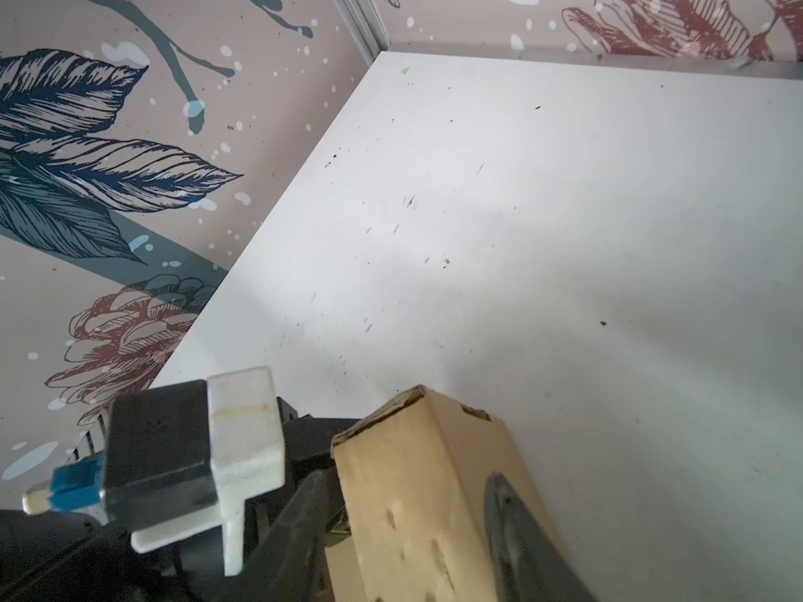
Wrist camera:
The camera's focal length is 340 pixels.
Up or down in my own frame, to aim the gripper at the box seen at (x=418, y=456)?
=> Down.
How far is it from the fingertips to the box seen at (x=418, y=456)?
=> 1.7 inches.
